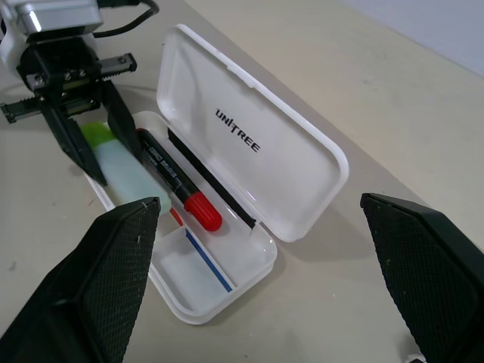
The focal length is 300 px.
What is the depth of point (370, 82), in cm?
47.1
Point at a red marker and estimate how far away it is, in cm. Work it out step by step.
Pixel: (195, 202)
Opposite edges: (169, 186), (185, 173)
Span in the image = sqrt((185 - 169)**2 + (186 - 173)**2) = 21 px
Physical span ~ 1.7 cm
Distance = focal length * physical span / span in the image = 300 * 1.7 / 21 = 24.3 cm
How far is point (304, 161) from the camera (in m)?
0.201
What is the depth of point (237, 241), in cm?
23.4
